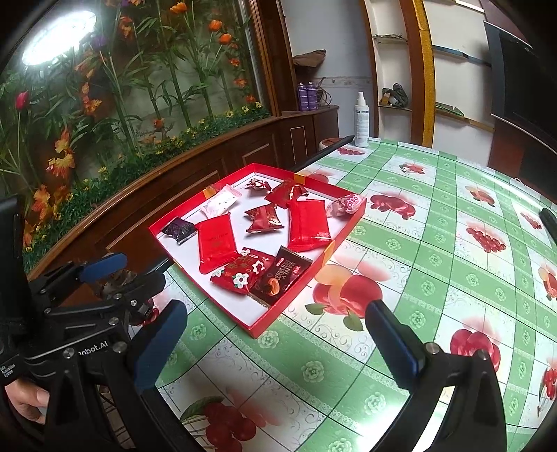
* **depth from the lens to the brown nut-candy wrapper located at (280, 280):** 24.2 centimetres
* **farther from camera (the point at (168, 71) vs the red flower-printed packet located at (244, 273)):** the point at (168, 71)
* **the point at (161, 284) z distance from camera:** 15.4 centimetres
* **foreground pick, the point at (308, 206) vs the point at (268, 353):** the point at (268, 353)
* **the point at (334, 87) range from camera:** 137.2 centimetres
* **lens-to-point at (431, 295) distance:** 20.1 centimetres
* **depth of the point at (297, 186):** 36.8 centimetres
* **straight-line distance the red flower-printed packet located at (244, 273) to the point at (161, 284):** 10.6 centimetres
